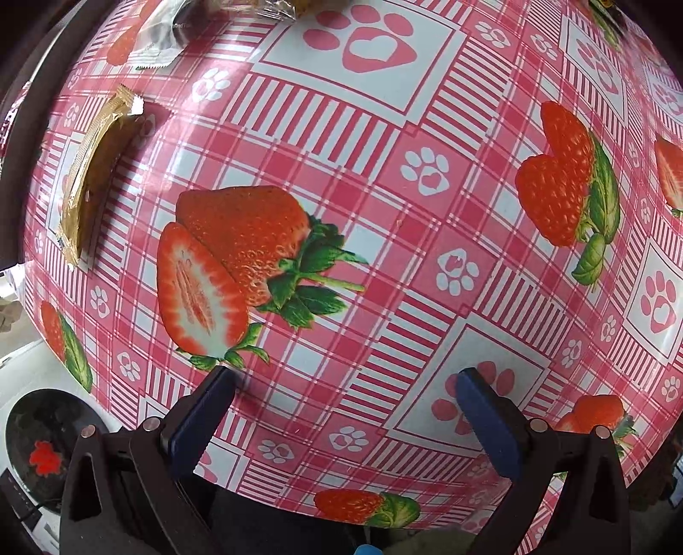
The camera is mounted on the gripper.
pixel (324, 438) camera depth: 14.6 cm.
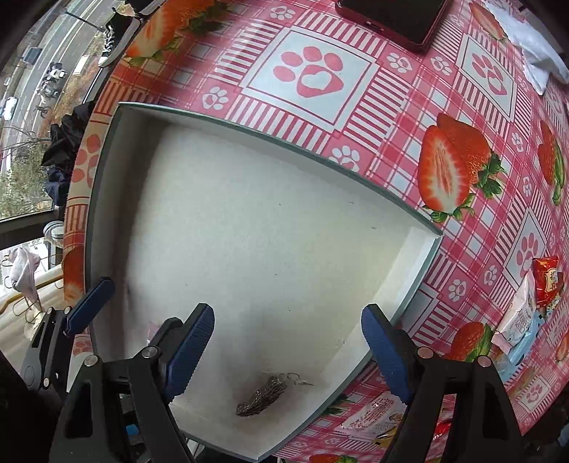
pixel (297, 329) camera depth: 13.8 cm.
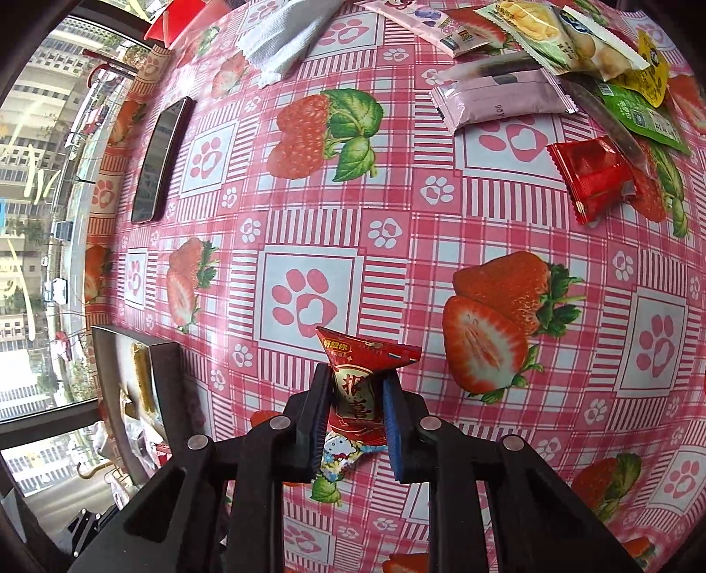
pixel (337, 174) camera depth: 16.9 cm.
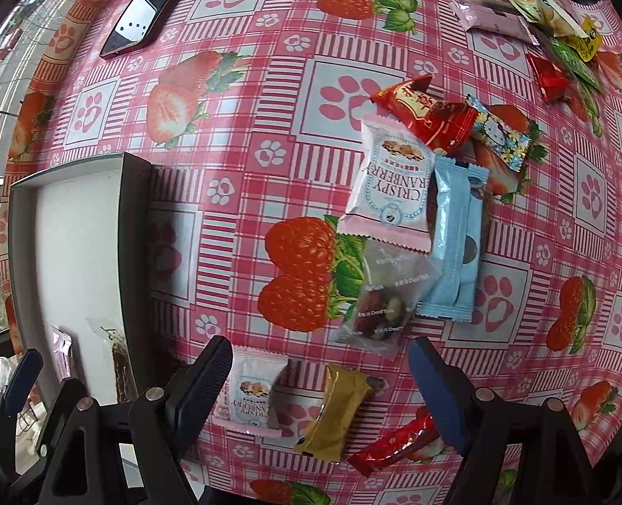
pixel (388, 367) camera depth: 21.5 cm.
